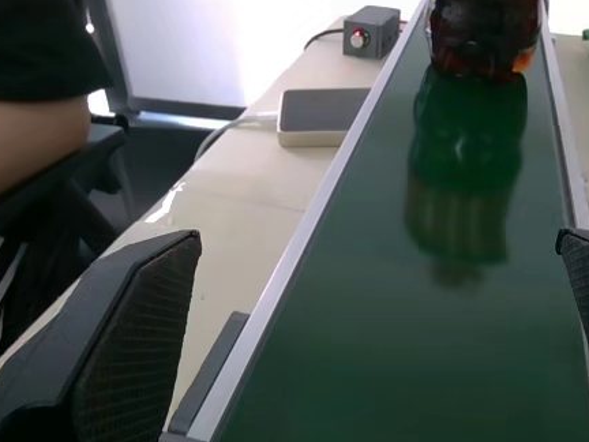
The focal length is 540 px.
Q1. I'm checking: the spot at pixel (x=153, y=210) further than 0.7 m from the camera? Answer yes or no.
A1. no

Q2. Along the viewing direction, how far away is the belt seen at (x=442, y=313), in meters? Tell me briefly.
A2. The distance between the lens and the belt seen at (x=442, y=313) is 0.148 m.

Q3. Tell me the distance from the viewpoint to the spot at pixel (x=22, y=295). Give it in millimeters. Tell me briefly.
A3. Looking through the camera, the spot at pixel (x=22, y=295) is about 660 mm away.

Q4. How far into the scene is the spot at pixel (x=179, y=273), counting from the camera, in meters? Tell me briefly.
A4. From where the picture was taken, the spot at pixel (x=179, y=273) is about 0.094 m away.

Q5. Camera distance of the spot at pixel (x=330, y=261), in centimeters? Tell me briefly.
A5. The distance from the camera to the spot at pixel (x=330, y=261) is 16.8 cm.

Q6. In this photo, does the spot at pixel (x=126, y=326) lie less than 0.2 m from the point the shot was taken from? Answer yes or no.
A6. yes

